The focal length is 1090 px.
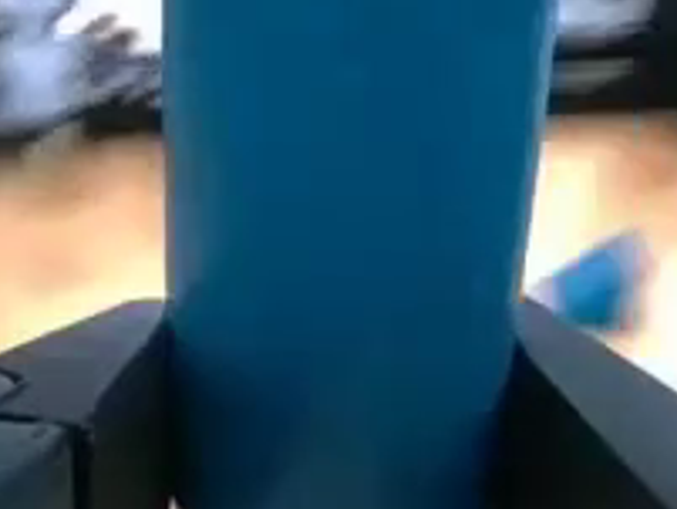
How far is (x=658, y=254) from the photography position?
1.467ft

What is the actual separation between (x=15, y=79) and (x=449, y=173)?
1.408 feet

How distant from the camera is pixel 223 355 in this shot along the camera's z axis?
0.291ft

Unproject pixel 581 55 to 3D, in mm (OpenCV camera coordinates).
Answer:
(120, -100, 556)

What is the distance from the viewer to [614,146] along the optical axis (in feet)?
1.721

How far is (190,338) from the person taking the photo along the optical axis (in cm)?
9.1

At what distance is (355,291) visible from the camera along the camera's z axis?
0.083 metres

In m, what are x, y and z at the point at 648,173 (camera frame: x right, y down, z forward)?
(0.137, -0.037, 0.507)

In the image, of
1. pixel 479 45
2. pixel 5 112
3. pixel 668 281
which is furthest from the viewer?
pixel 5 112

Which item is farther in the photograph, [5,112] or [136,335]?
[5,112]

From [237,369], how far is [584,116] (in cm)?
48.7

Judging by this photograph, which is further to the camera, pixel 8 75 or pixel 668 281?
pixel 8 75

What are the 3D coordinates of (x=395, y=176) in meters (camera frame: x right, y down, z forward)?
(0.004, -0.006, 0.080)

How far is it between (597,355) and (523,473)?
0.012m

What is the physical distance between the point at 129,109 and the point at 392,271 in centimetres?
42.4

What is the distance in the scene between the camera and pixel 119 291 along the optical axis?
0.391 meters

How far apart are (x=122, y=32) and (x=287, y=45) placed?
1.498 ft

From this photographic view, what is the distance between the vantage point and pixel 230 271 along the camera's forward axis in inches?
3.37

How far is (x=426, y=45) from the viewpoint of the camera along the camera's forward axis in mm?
77

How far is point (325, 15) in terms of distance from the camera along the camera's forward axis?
0.075 meters

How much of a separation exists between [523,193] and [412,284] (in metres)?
0.012

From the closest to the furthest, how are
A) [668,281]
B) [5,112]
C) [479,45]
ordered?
[479,45]
[668,281]
[5,112]

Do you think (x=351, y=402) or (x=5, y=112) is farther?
(x=5, y=112)
